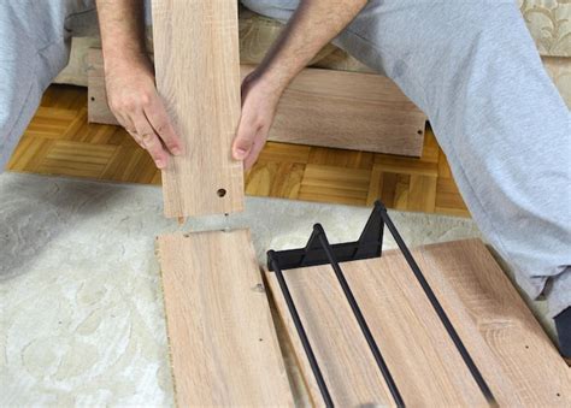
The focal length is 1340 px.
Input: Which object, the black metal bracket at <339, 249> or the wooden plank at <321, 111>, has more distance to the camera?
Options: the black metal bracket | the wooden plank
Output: the wooden plank
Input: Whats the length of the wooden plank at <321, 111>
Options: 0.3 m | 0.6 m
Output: 0.6 m
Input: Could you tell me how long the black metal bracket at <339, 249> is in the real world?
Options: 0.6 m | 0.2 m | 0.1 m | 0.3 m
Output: 0.2 m
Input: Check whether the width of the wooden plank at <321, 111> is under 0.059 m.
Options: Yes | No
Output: No
